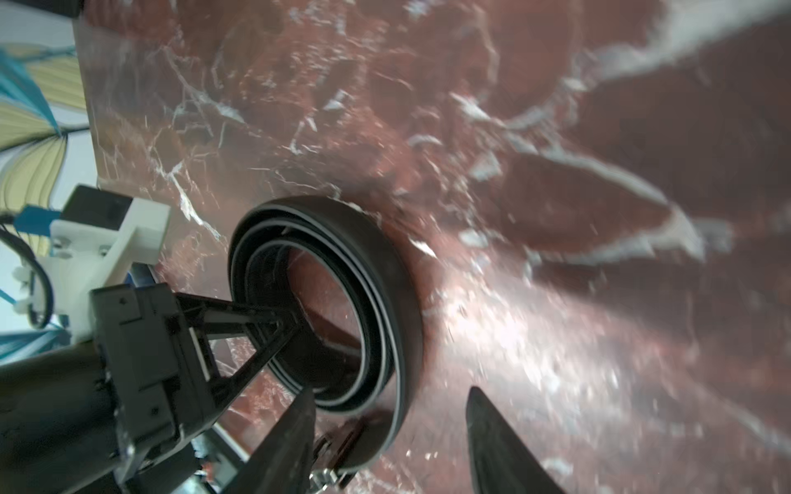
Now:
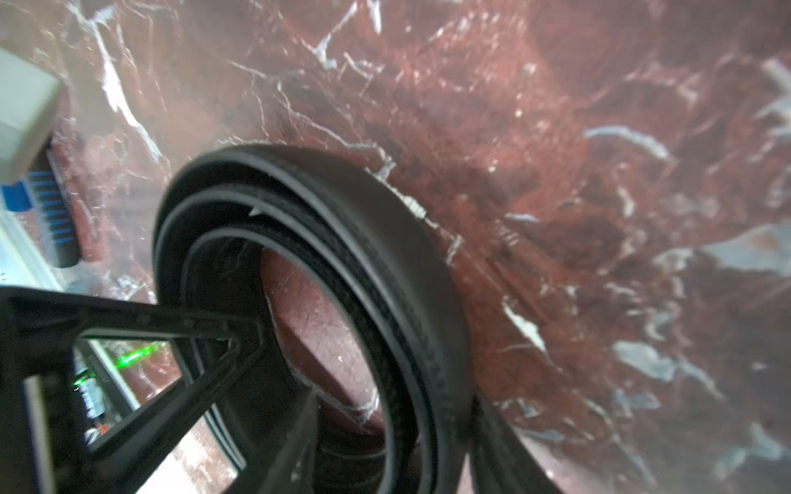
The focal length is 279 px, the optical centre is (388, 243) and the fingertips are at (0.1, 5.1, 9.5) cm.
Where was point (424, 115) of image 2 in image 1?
[346, 161]
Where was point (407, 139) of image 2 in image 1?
[342, 175]
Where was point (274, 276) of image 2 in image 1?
[299, 282]
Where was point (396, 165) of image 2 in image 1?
[341, 189]
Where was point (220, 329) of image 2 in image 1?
[270, 315]
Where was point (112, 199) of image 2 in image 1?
[193, 279]
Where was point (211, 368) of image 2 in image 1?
[270, 338]
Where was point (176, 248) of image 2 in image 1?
[239, 271]
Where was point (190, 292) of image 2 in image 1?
[253, 298]
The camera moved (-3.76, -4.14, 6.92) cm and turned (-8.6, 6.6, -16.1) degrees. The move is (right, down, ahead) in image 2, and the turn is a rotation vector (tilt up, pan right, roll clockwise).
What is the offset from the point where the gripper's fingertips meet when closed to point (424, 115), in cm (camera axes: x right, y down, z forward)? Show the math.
In image 1: (346, 161)
Lens distortion: small
Without the rotation = (346, 161) rotated by (8.6, -6.6, 16.1) degrees = (342, 97)
Shift in x = 342 - 424 = -82 px
Pixels from centre = 342 - 388 = -46 px
Depth = (focal length × move right - pixels from centre × move ahead) / shift = (279 × (-3.76) - (-46) × 6.92) / (-82) = (-1049.04 - (-318.32)) / (-82) = -730.72 / (-82) = 8.9 cm
Right of the camera ≈ 1.2 cm
Down from the camera ≈ -3.8 cm
Offset = (right, down, depth) - fingertips = (1.2, -3.8, 8.9) - (0.1, 5.1, 9.5) = (1.1, -8.9, -0.6) cm
Between the fingers? no
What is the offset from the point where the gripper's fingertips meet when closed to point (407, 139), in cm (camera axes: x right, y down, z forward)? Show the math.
In image 1: (342, 175)
Lens distortion: small
Without the rotation = (342, 175) rotated by (8.6, -6.6, 16.1) degrees = (334, 111)
Shift in x = 334 - 407 = -73 px
Pixels from centre = 334 - 388 = -54 px
Depth = (focal length × move right - pixels from centre × move ahead) / shift = (279 × (-3.76) - (-54) × 6.92) / (-73) = (-1049.04 - (-373.68)) / (-73) = -675.36 / (-73) = 9.3 cm
Right of the camera ≈ 0.6 cm
Down from the camera ≈ -3.2 cm
Offset = (right, down, depth) - fingertips = (0.6, -3.2, 9.3) - (0.1, 5.1, 9.5) = (0.5, -8.3, -0.2) cm
Between the fingers? no
